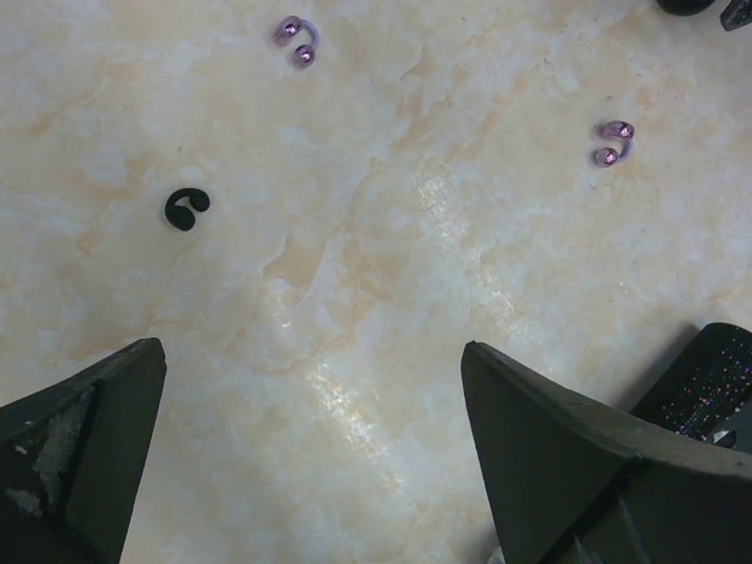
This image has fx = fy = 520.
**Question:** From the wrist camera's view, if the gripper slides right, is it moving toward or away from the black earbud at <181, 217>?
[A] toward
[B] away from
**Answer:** B

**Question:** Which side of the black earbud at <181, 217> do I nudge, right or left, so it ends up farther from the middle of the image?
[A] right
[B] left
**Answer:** A

